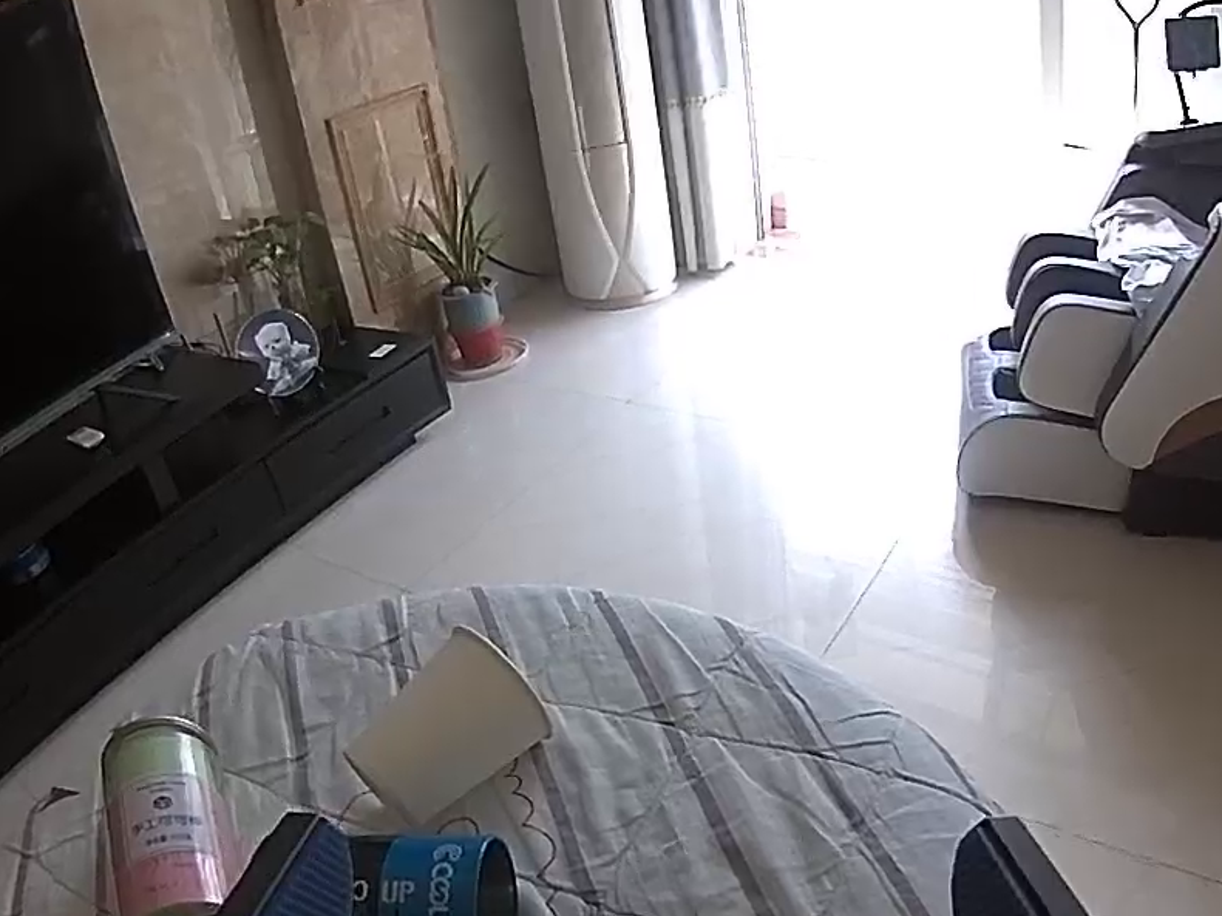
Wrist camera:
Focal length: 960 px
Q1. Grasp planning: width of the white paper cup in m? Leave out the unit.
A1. 0.059

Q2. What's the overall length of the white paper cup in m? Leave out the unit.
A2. 0.090

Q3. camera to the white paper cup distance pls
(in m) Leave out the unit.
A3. 0.444

